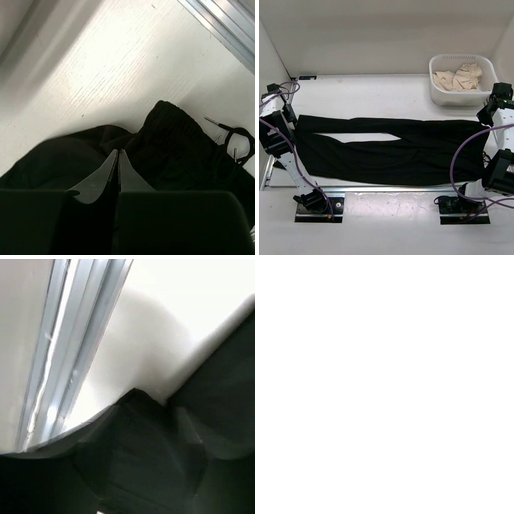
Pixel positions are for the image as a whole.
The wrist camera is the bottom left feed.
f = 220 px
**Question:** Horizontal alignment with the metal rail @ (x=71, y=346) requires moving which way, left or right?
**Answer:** left

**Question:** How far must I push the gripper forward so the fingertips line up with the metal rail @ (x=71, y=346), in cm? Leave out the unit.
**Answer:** 6.4

